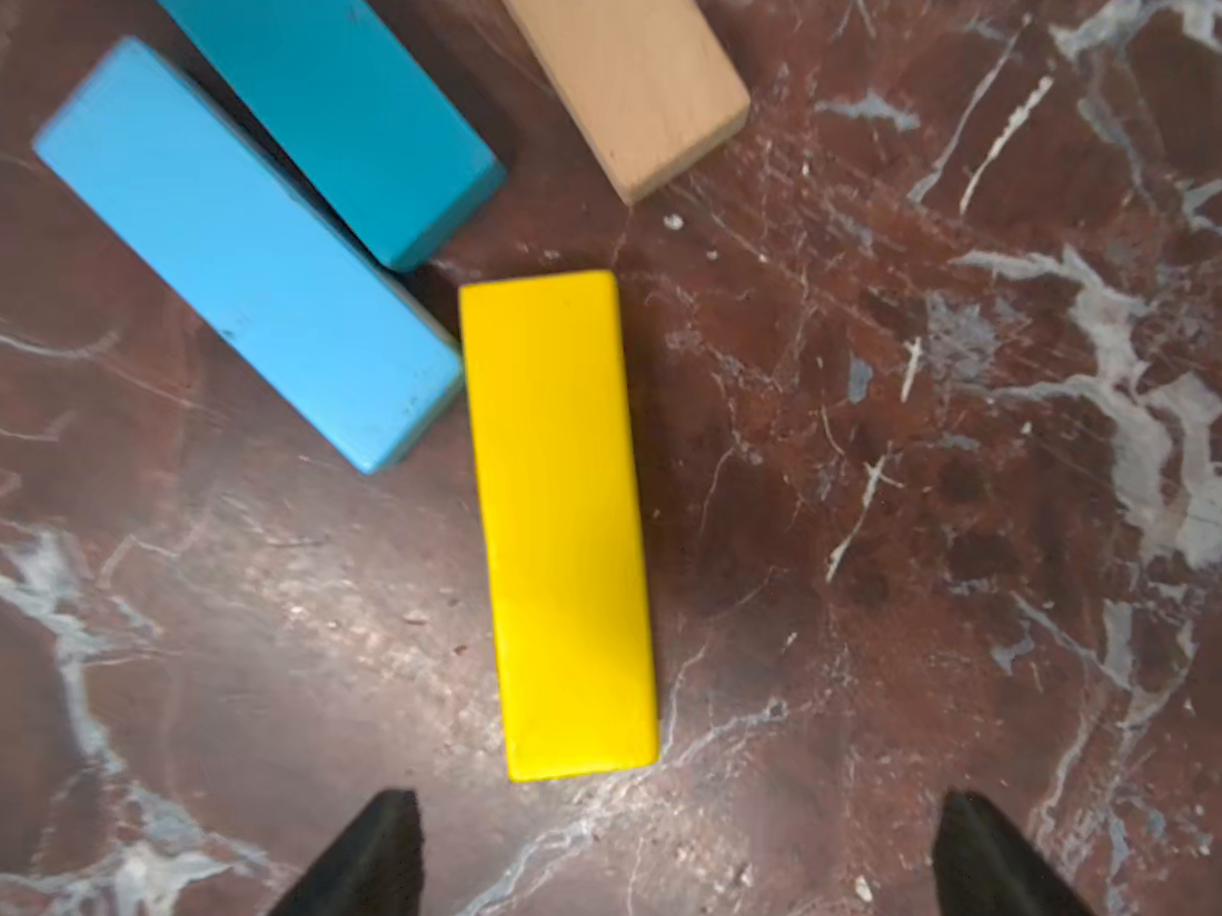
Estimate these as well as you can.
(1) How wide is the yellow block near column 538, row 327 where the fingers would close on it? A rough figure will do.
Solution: ~3 centimetres.
